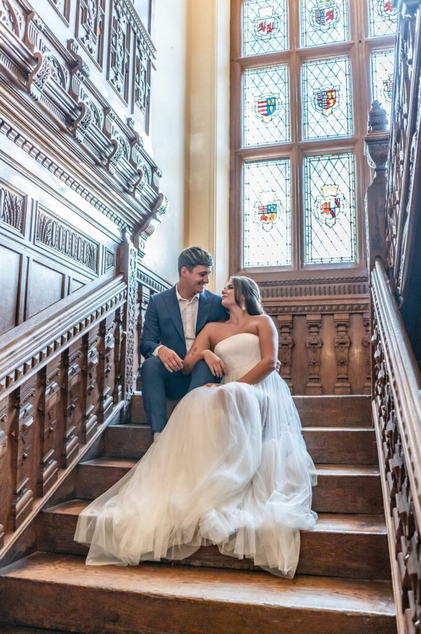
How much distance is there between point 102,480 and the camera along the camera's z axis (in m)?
2.81

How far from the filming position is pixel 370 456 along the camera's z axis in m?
2.79

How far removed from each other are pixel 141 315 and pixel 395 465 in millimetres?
2386

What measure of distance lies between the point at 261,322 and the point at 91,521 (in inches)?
54.8

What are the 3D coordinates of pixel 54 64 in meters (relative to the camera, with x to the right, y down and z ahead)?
(-0.75, -1.21, 2.67)

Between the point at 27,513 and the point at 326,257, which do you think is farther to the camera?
the point at 326,257

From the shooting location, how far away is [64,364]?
2809mm

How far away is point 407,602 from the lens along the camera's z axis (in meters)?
1.64

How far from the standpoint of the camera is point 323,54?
216 inches

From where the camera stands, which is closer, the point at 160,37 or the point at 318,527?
the point at 318,527

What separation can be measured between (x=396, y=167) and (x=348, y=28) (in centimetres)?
379

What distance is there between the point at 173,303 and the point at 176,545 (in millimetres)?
1543

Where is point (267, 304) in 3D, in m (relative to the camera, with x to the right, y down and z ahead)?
(0.50, -0.11, 4.91)

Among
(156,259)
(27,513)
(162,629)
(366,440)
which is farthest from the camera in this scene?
(156,259)

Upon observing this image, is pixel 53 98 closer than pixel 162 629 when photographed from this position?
No

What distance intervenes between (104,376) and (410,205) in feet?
6.46

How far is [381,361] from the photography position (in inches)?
102

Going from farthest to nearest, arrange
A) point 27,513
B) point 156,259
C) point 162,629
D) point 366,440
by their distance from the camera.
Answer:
point 156,259 > point 366,440 > point 27,513 > point 162,629

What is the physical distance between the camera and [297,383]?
4.74 m

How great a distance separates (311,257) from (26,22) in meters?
3.27

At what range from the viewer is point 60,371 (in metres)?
2.77

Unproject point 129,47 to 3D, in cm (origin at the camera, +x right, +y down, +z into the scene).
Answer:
(-55, -183, 378)

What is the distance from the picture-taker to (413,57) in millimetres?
1854
